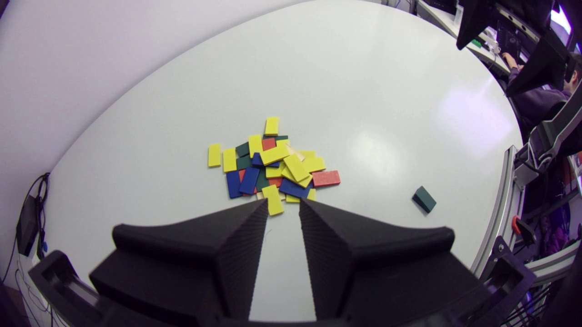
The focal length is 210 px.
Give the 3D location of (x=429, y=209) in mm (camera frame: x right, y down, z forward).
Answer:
(233, 95, 254)

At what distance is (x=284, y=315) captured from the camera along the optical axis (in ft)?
0.683

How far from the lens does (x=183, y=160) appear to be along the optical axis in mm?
341

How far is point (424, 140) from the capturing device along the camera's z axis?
0.330 meters

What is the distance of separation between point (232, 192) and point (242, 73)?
11.16 inches

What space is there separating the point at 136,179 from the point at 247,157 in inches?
9.09

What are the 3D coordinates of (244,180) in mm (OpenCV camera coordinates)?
(-56, 48, 303)

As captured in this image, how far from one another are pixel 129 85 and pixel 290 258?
63.8 centimetres

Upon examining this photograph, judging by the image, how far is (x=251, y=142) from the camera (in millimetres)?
336

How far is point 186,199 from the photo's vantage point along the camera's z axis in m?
0.303

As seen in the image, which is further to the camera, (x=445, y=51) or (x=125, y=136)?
(x=445, y=51)

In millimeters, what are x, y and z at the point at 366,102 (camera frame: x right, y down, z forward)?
(169, -93, 383)

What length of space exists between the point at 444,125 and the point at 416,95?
96mm

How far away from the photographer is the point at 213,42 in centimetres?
55.1

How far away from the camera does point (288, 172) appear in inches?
11.75

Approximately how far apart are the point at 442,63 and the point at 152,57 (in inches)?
35.42

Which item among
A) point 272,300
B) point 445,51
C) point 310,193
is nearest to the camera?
point 272,300

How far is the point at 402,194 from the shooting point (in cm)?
28.4

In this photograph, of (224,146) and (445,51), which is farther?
(445,51)

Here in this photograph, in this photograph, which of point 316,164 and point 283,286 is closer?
point 283,286

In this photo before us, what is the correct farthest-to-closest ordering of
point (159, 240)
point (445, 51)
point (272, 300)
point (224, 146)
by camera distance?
1. point (445, 51)
2. point (224, 146)
3. point (272, 300)
4. point (159, 240)

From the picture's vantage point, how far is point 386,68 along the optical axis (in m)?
0.440

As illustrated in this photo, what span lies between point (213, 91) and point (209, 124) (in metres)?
0.094
